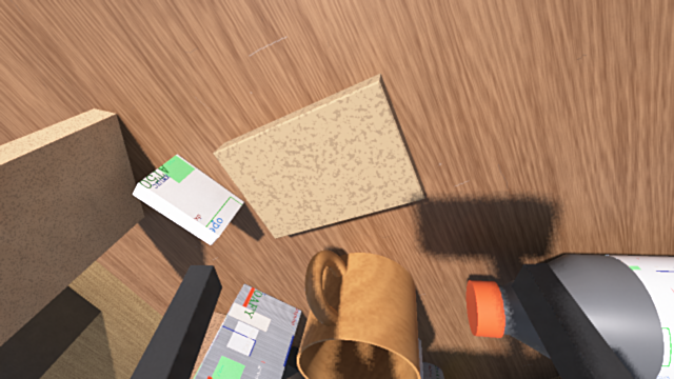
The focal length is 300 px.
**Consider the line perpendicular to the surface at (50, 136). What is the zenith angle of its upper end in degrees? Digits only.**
89

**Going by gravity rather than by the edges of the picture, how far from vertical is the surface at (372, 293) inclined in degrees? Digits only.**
0

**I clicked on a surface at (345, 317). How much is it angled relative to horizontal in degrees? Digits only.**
90

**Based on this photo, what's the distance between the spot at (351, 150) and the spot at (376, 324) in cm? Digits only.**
10

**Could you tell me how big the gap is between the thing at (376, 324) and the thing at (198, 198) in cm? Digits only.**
5

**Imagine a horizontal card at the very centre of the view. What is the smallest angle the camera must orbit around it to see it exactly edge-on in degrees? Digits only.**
55

